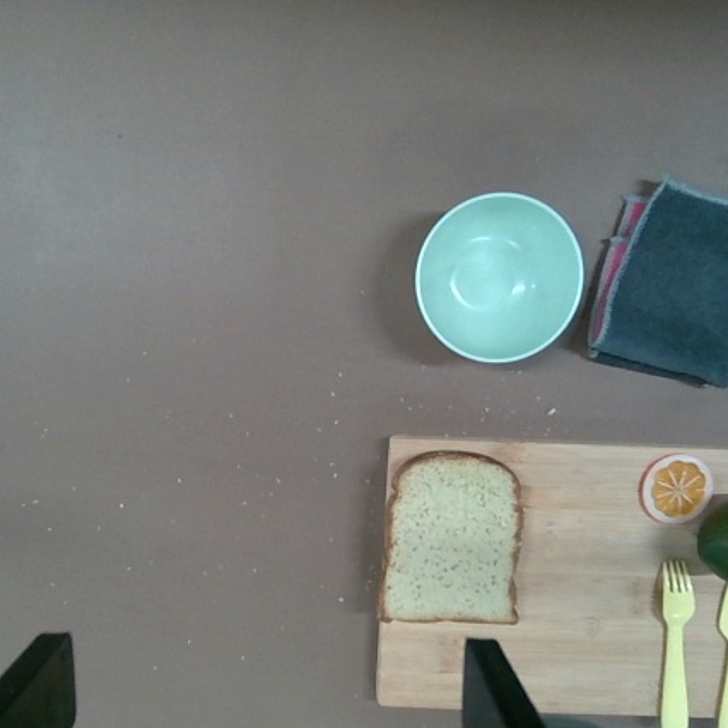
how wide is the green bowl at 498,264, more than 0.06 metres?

Yes

